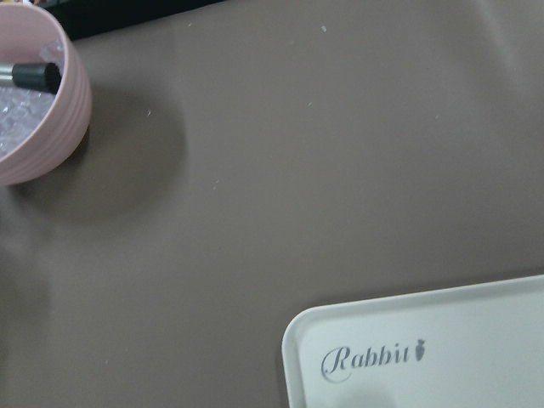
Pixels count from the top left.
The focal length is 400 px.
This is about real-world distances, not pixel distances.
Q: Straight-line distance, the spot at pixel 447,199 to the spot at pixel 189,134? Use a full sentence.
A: Going straight from the spot at pixel 447,199 to the spot at pixel 189,134 covers 10.4 in.
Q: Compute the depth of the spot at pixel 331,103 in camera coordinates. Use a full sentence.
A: Judging by eye, the spot at pixel 331,103 is 16.0 in from the camera.
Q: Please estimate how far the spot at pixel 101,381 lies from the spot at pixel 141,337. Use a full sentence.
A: The distance from the spot at pixel 101,381 to the spot at pixel 141,337 is 2.1 in.
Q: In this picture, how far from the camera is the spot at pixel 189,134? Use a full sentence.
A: The spot at pixel 189,134 appears at a camera distance of 16.7 in.
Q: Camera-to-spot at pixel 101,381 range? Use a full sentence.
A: The distance between the camera and the spot at pixel 101,381 comes out to 14.3 in.
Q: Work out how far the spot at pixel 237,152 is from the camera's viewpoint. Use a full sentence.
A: The spot at pixel 237,152 has a depth from the camera of 16.1 in.
